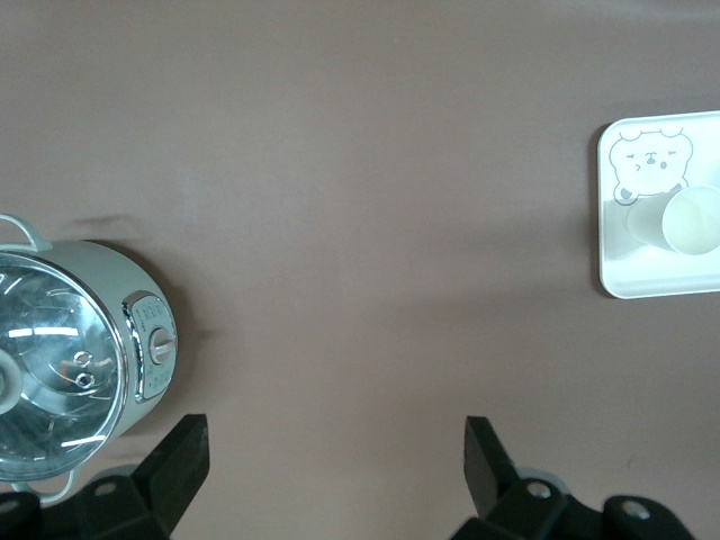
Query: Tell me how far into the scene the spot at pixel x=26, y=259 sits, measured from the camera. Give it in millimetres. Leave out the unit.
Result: 415
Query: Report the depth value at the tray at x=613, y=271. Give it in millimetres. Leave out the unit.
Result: 550
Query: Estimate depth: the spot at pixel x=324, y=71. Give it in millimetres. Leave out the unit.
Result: 527
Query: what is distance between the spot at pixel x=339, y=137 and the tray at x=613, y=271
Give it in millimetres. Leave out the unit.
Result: 385
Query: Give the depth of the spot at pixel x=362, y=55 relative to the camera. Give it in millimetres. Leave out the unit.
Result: 524
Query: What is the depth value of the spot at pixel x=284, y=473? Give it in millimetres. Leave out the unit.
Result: 587
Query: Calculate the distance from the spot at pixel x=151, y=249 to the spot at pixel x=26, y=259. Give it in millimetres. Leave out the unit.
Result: 149
